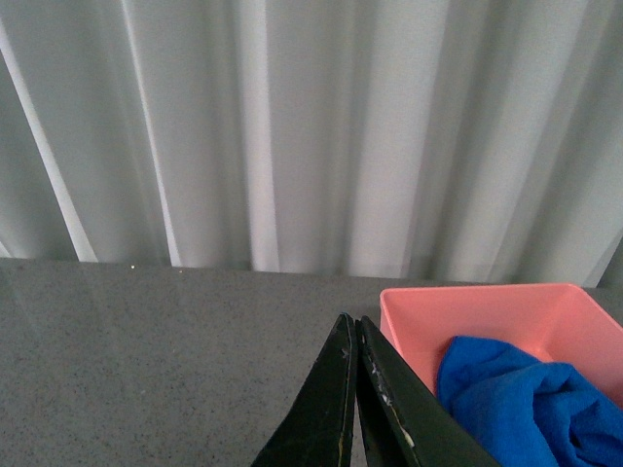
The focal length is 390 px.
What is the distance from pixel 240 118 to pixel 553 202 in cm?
50.0

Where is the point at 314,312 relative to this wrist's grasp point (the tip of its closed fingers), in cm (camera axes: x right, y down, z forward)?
(-0.2, 8.8, 47.7)

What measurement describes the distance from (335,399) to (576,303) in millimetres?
527

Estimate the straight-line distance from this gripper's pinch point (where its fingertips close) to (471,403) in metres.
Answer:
0.37

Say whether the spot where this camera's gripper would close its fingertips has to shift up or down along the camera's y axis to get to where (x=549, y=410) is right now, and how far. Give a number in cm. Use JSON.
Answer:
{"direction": "down", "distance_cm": 13.1}

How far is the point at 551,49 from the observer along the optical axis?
1.465ft

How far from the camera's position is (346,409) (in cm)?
6.7

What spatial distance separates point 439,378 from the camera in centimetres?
47.0

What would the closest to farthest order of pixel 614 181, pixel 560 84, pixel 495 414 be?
pixel 495 414 < pixel 560 84 < pixel 614 181

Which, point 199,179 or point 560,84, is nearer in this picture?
point 560,84

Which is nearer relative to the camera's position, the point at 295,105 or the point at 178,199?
the point at 295,105

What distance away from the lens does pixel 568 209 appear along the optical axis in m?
0.60

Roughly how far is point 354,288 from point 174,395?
31.0 cm

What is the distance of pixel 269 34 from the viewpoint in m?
0.44

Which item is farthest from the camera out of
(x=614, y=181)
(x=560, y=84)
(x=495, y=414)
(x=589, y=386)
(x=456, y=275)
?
(x=456, y=275)

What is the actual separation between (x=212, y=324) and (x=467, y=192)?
16.87 inches

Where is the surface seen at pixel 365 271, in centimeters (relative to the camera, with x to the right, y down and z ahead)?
(9.3, 5.8, 66.8)

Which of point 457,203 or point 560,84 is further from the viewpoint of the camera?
point 457,203

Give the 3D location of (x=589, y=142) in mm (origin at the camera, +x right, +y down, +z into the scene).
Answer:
(394, -136, 543)

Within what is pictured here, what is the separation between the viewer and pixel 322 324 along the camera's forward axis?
1.830 feet

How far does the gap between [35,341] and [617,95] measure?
83.5 cm

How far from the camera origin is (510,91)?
489mm

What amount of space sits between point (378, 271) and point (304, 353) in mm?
218

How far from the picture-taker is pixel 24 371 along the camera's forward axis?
1.555 feet

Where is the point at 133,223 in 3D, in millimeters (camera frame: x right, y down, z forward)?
(-306, -26, 665)

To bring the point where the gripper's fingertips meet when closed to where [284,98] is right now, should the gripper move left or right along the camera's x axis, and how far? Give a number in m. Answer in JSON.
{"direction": "left", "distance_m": 0.042}

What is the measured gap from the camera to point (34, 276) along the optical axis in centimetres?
63.6
